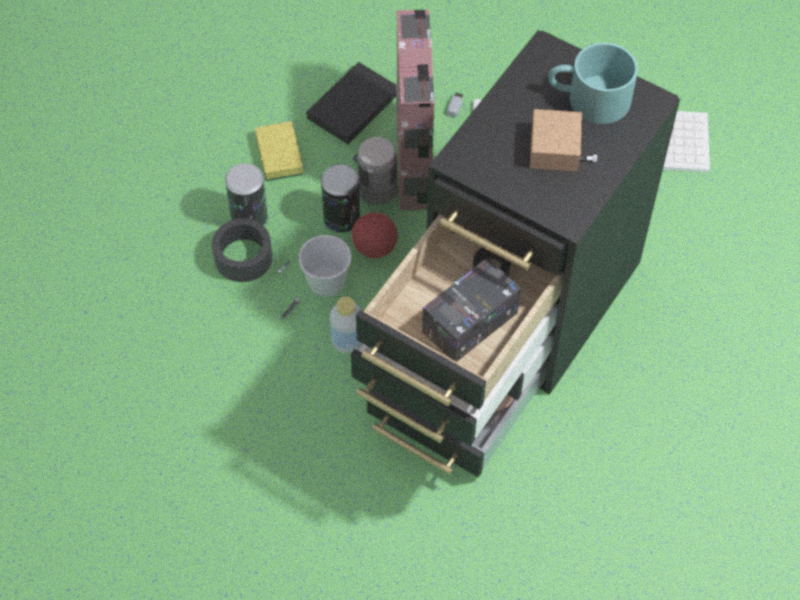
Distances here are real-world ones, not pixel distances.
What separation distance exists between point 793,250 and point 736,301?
0.507ft

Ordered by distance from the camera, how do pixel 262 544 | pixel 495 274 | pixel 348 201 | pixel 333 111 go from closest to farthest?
pixel 495 274 < pixel 262 544 < pixel 348 201 < pixel 333 111

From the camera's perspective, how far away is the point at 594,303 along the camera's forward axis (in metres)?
2.531

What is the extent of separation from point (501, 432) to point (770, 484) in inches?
17.41

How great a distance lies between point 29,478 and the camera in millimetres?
2498

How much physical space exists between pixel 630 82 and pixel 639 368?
1.841 feet

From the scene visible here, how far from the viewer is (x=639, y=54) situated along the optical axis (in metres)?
2.971

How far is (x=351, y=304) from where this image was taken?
2.541m

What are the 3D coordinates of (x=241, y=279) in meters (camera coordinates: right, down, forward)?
(-0.274, -0.035, 2.687)

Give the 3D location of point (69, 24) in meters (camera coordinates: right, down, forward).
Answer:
(-0.640, -0.533, 3.006)

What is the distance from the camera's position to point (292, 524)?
245.7 centimetres

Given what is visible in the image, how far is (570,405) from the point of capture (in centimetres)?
257.1

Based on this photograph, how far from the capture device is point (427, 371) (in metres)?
2.256

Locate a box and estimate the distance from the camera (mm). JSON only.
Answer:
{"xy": [470, 310], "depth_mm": 2257}

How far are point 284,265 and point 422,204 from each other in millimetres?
271

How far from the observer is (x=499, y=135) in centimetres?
229.9

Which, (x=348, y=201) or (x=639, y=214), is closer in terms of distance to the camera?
(x=639, y=214)

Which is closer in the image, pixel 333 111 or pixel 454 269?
pixel 454 269
